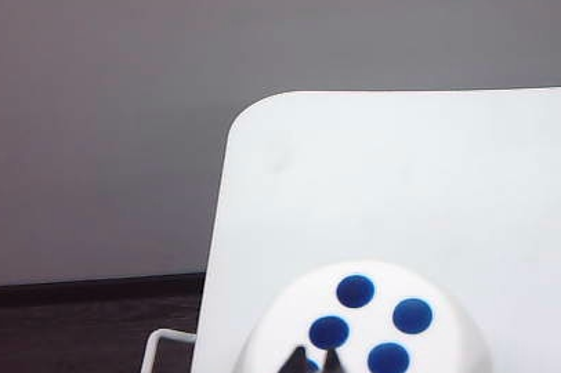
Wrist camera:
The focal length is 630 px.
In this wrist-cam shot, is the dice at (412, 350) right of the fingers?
Yes.
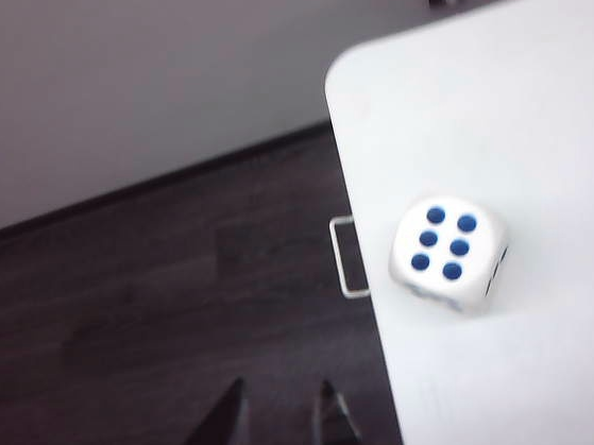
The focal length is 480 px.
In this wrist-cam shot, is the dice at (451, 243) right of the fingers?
Yes.
